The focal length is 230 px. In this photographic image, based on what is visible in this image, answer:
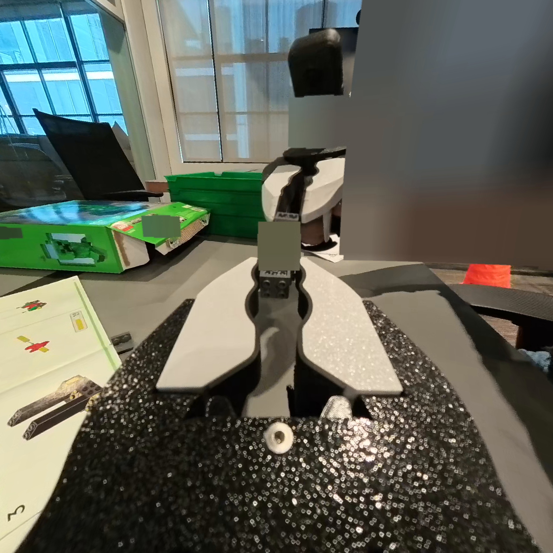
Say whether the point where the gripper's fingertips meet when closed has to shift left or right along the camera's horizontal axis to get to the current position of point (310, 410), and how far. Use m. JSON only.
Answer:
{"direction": "right", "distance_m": 0.025}

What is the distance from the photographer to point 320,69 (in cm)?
19.9

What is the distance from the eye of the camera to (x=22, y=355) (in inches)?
8.40

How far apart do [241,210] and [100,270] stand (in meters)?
0.278

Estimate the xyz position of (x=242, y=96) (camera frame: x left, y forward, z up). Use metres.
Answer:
(0.524, 3.533, 2.734)

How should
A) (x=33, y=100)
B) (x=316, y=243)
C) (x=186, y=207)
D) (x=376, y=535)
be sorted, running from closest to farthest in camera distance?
(x=376, y=535) < (x=316, y=243) < (x=186, y=207) < (x=33, y=100)

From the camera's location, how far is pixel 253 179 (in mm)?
462

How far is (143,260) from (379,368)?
40.3cm

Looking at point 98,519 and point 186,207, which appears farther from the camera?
point 186,207

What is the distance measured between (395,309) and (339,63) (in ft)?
0.845

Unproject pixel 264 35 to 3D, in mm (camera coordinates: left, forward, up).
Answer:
(168, 3191, 3309)

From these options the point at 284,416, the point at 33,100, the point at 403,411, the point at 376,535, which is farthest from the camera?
the point at 33,100

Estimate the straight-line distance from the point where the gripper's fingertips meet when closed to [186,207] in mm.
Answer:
413

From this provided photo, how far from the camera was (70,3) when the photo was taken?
3.175m

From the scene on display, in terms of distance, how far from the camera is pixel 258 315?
0.275 metres

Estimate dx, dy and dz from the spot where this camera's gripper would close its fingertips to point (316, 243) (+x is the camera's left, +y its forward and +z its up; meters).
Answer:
(-0.040, 0.094, 0.025)

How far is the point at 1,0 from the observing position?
3137 mm

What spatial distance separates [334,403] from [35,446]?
7.60 inches

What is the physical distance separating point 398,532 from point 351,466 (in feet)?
0.034

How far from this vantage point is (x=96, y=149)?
114.8cm

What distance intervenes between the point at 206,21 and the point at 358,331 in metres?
4.800

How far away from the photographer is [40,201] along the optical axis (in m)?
2.771

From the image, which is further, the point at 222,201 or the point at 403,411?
the point at 222,201

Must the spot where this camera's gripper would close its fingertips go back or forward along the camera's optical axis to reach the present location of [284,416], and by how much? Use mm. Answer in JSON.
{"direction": "forward", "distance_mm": 24}

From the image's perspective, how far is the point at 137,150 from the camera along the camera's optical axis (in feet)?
11.922

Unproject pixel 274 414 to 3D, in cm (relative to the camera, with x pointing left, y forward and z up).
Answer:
(0.1, 16.9, -10.0)

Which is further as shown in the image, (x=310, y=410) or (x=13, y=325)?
(x=13, y=325)
